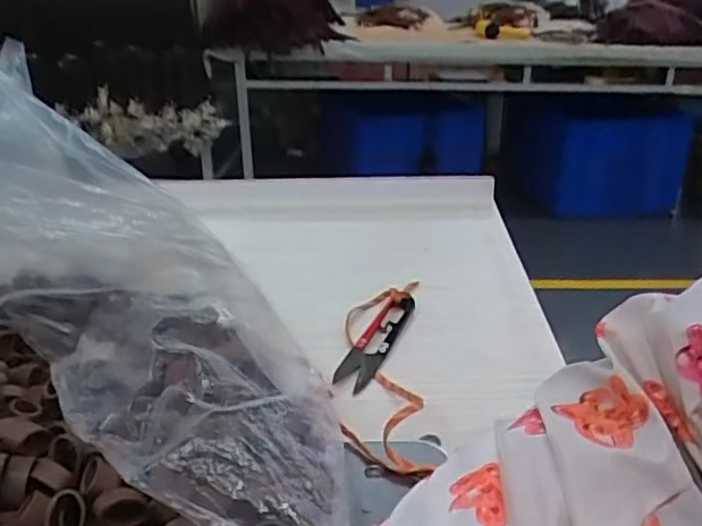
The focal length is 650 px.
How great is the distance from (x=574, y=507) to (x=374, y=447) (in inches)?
5.63

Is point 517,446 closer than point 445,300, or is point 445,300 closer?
point 517,446

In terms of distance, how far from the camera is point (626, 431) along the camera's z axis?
226 mm

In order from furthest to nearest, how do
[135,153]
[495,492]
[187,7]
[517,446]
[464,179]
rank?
[135,153]
[187,7]
[464,179]
[517,446]
[495,492]

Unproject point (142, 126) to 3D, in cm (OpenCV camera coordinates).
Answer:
(-78.5, -51.6, 249.9)

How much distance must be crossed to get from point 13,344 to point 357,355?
20.4 centimetres

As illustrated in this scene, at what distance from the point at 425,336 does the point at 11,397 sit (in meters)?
0.242

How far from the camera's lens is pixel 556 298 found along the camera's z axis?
91.07 inches

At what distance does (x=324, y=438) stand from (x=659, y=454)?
0.569 ft

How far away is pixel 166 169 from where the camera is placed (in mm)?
2708

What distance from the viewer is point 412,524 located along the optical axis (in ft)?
0.666

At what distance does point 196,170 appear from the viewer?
8.729ft

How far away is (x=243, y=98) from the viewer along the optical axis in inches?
106.67

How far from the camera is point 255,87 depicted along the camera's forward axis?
8.766 ft

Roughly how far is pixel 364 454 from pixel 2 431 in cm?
16.6

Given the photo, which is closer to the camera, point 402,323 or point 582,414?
point 582,414

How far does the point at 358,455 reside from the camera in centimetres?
32.7

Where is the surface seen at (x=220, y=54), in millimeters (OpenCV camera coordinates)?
(-465, -745, 2354)

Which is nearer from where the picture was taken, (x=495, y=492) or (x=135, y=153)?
(x=495, y=492)

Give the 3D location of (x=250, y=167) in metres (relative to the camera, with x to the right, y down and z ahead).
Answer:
(-0.449, -0.429, 2.932)

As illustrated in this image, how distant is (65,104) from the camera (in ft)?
8.235

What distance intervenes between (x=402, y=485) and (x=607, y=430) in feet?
0.386

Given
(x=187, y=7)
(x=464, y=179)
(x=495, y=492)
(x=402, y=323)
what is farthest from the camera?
(x=187, y=7)
